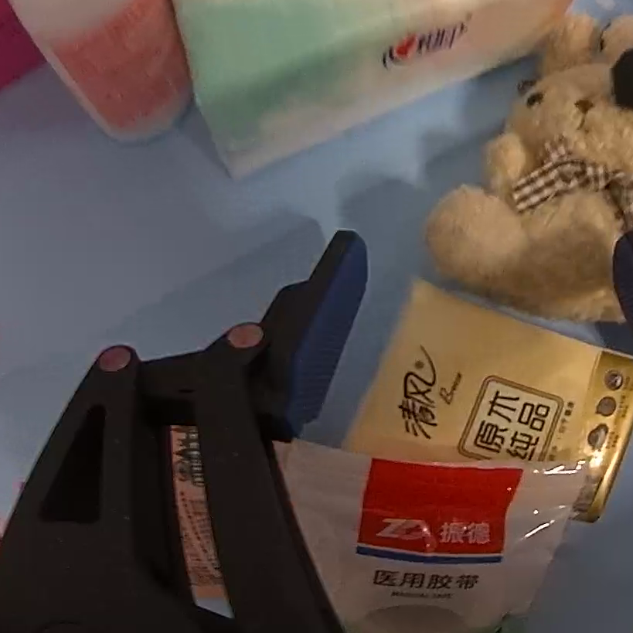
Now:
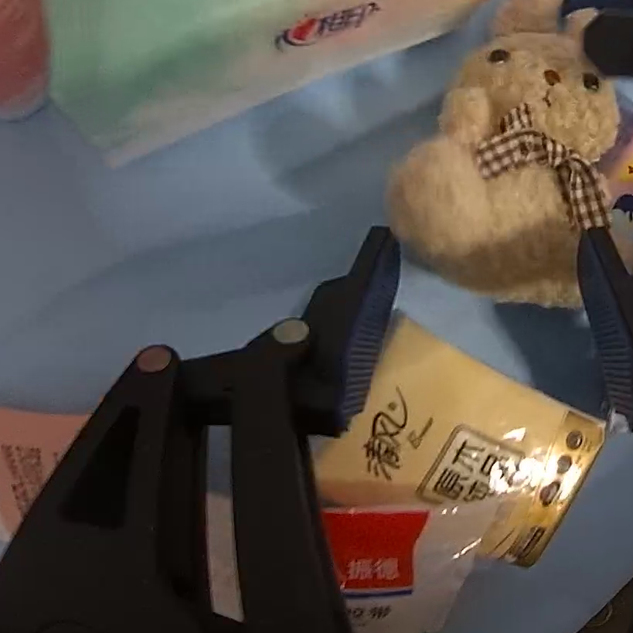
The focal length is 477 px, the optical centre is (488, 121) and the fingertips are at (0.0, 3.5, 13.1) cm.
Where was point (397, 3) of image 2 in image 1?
[481, 24]
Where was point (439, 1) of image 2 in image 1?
[518, 21]
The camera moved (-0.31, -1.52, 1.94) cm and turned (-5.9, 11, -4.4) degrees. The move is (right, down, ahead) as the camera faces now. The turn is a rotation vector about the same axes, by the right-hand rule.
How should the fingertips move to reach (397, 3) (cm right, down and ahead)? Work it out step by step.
Same point in image 1: (481, 24)
Lens distortion: small
Corrected for the turn = (481, 24) rotated by (5.9, -11, 4.4) degrees = (396, -35)
Parallax in y = -35 - 3 = -38 px
Pixels from centre = -35 - 121 = -156 px
Depth = (focal length · move down - pixels from centre · move ahead) / parallax = (477 · (-1.52) - (-156) · 1.94) / (-38) = (-725.04 - (-302.64)) / (-38) = -422.4 / (-38) = 11.1 cm
Right of the camera = (x - centre x) · depth / focal length = (397 - 488) · 11.1 / 477 = -2.1 cm
Down from the camera = (y - centre y) · depth / focal length = (3 - 121) · 11.1 / 477 = -2.7 cm
From the fingertips = (right, down, depth) - fingertips = (-2.1, -2.7, 11.1) - (0.0, 3.5, 13.1) = (-2.1, -6.2, -2.0) cm
Between the fingers? no
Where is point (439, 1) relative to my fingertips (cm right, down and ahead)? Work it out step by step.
Same point in image 1: (518, 21)
Lens distortion: small
Corrected for the turn = (518, 21) rotated by (5.9, -11, 4.4) degrees = (435, -33)
Parallax in y = -33 - 1 = -34 px
Pixels from centre = -33 - 121 = -154 px
Depth = (focal length · move down - pixels from centre · move ahead) / parallax = (477 · (-1.52) - (-154) · 1.94) / (-34) = (-725.04 - (-298.76)) / (-34) = -426.28 / (-34) = 12.5 cm
Right of the camera = (x - centre x) · depth / focal length = (439 - 488) · 12.5 / 477 = -1.3 cm
Down from the camera = (y - centre y) · depth / focal length = (1 - 121) · 12.5 / 477 = -3.1 cm
From the fingertips = (right, down, depth) - fingertips = (-1.3, -3.1, 12.5) - (0.0, 3.5, 13.1) = (-1.3, -6.6, -0.6) cm
Between the fingers? no
